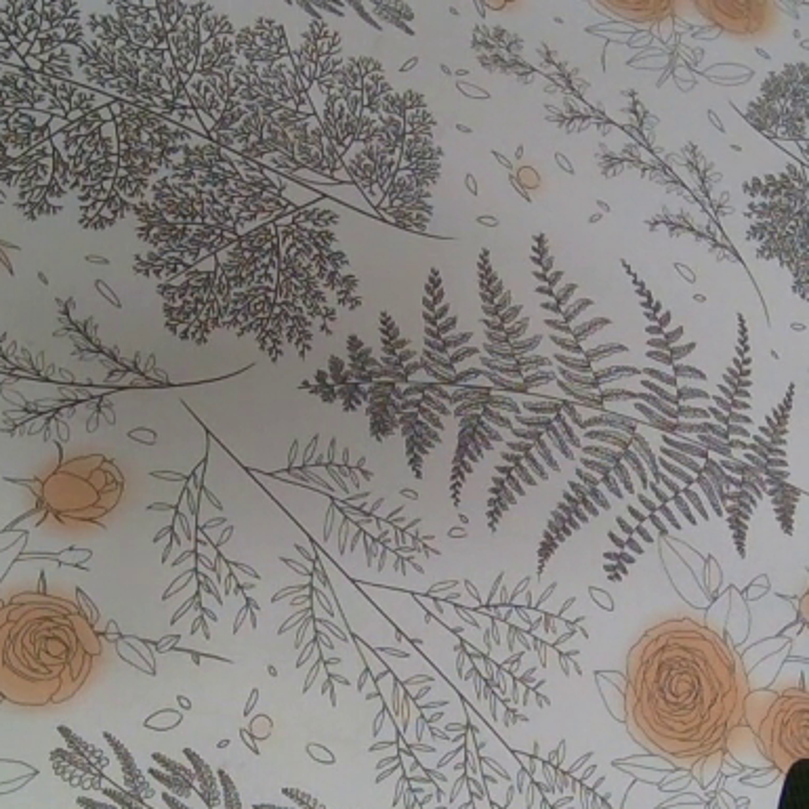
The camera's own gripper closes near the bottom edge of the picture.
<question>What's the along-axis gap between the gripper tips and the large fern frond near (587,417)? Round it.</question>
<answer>0.16 meters ahead.</answer>
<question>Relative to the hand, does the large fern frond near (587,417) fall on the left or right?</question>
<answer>The large fern frond near (587,417)? right.</answer>
